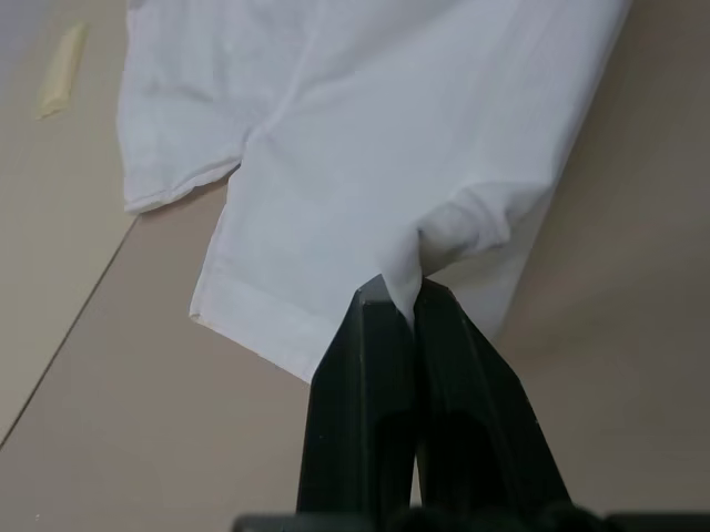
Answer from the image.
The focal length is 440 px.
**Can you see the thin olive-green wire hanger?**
No

